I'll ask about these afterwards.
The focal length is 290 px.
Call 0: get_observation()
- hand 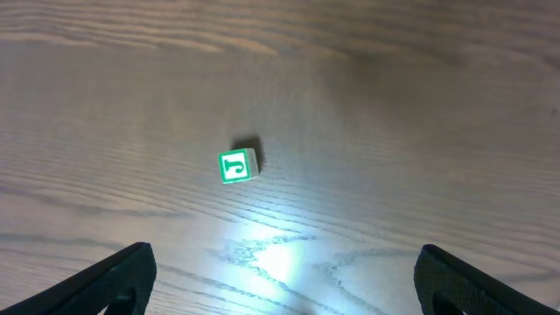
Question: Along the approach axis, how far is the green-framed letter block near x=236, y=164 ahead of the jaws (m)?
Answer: 0.167

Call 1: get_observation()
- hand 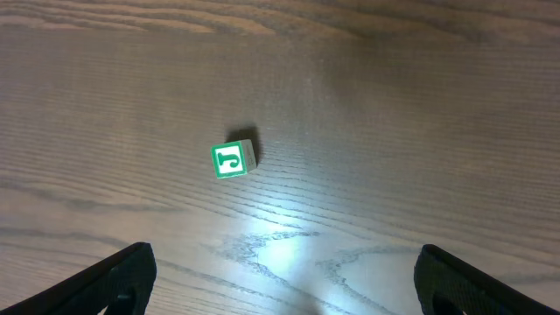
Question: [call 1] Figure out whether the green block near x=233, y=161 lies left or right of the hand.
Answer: left

